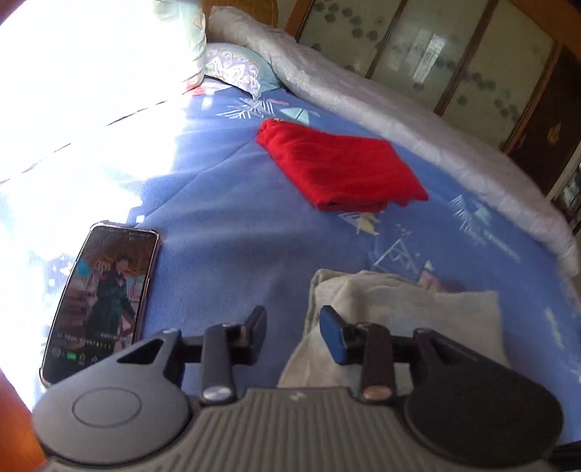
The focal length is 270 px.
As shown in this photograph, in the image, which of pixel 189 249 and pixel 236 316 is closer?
pixel 236 316

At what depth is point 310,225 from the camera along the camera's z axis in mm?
343

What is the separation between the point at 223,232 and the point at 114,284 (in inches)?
5.05

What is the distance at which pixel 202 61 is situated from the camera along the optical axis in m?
0.53

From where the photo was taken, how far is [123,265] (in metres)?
0.20

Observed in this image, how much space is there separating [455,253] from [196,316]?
17.48 inches

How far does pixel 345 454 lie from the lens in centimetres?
4.1

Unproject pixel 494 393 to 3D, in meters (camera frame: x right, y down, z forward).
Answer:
(0.051, 0.037, 0.049)

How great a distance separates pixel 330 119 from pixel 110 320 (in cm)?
74.1

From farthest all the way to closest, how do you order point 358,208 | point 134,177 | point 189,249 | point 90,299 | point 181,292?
point 358,208 → point 134,177 → point 189,249 → point 181,292 → point 90,299

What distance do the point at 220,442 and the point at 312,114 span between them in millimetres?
753

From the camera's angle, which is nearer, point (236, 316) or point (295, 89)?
point (236, 316)

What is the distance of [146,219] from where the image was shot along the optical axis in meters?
0.25

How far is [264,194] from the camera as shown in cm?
35.7

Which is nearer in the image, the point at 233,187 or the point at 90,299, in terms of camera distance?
the point at 90,299

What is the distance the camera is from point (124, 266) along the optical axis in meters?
0.20

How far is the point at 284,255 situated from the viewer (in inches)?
11.41

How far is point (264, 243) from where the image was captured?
29.1 centimetres

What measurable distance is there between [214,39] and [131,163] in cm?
82.2

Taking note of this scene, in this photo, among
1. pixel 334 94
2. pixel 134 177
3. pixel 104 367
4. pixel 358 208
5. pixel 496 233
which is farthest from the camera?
pixel 334 94

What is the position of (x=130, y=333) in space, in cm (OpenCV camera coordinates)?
(-12.3, 6.1, 16.7)

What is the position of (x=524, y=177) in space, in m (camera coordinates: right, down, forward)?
(1.281, -0.415, 1.081)

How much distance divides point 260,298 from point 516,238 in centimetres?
91.8
